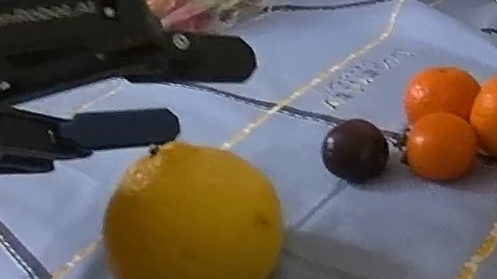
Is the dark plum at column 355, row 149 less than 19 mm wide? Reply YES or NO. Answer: NO
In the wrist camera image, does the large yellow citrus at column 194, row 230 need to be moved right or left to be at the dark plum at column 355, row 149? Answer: Right
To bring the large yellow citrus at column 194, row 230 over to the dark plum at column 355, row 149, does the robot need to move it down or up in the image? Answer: Up
